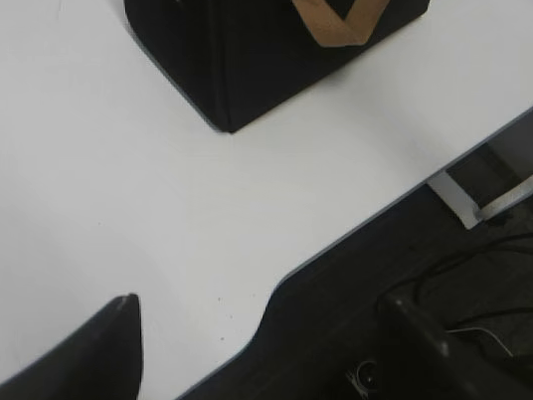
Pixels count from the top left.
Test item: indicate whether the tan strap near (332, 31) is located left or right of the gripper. Right
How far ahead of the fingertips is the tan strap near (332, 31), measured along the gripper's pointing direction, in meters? 0.28m
